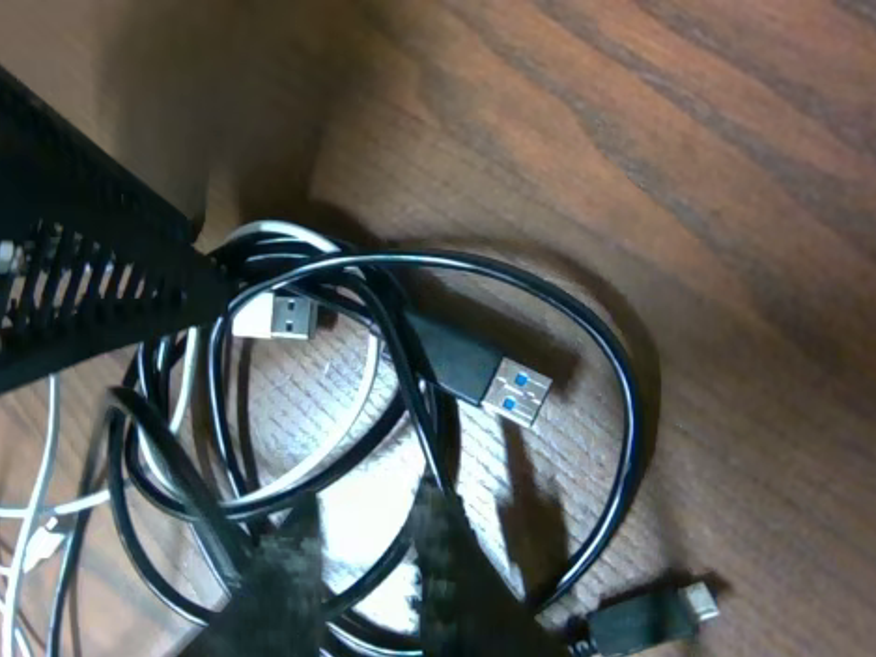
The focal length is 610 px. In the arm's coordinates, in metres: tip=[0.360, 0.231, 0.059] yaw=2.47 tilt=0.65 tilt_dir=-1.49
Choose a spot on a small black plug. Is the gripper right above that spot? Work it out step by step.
Small black plug: pixel (649, 613)
Going straight down, the gripper lands at: (476, 479)
Offset right in the picture: about 0.040 m
Offset up in the picture: about -0.024 m
Picture right, in the arm's axes = (cos(yaw), sin(yaw)) = (cos(2.47), sin(2.47)) = (-0.783, 0.622)
Picture up, in the arm's axes = (-sin(yaw), cos(yaw)) = (-0.622, -0.783)
Move = offset right * picture right + offset up * picture up = 0.040 * (-0.783, 0.622) + (-0.024) * (-0.622, -0.783) = (-0.016, 0.044) m
New position = tip + move = (0.360, 0.231) + (-0.016, 0.044) = (0.344, 0.275) m
Distance to move = sqrt((-0.016)^2 + 0.044^2) = 0.047 m
Lined up (within 0.02 m)? 0.047 >= 0.02, so no
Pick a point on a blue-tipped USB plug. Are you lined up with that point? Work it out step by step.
Blue-tipped USB plug: pixel (499, 381)
Going straight down, the gripper lands at: (476, 479)
Offset right in the picture: about 0.009 m
Offset up in the picture: about 0.025 m
Picture right, in the arm's axes = (cos(yaw), sin(yaw)) = (cos(2.47), sin(2.47)) = (-0.783, 0.622)
Picture up, in the arm's axes = (-sin(yaw), cos(yaw)) = (-0.622, -0.783)
Move = offset right * picture right + offset up * picture up = 0.009 * (-0.783, 0.622) + 0.025 * (-0.622, -0.783) = (-0.023, -0.014) m
New position = tip + move = (0.360, 0.231) + (-0.023, -0.014) = (0.337, 0.217) m
Distance to move = sqrt((-0.023)^2 + (-0.014)^2) = 0.027 m
Lined up (within 0.02 m)? 0.027 >= 0.02, so no
